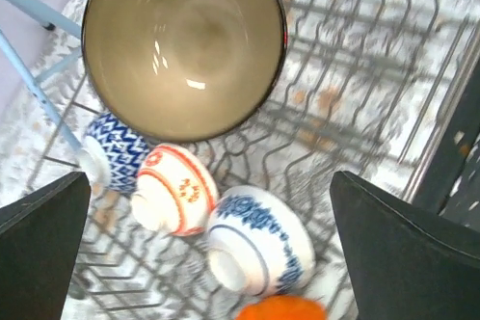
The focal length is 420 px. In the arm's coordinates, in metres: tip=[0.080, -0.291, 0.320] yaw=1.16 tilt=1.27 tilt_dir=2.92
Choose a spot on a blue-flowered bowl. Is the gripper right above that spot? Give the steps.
Blue-flowered bowl: pixel (260, 247)
Going straight down, the gripper lands at: (378, 234)
Offset right in the image ≈ -0.084 m
Offset up in the image ≈ -0.013 m
Image right, in the arm's axes = (cos(yaw), sin(yaw)) = (cos(1.16), sin(1.16)) = (0.399, 0.917)
Image up, in the arm's axes = (-sin(yaw), cos(yaw)) = (-0.917, 0.399)
Move = offset right · image right + offset up · image up = -0.084 · (0.399, 0.917) + (-0.013) · (-0.917, 0.399) = (-0.022, -0.082) m
New position = tip + move = (0.080, -0.291) + (-0.022, -0.082) = (0.058, -0.373) m
Length of the move = √((-0.022)² + (-0.082)²) = 0.085 m
Lined up (within 0.02 m)? 0.085 ≥ 0.02, so no
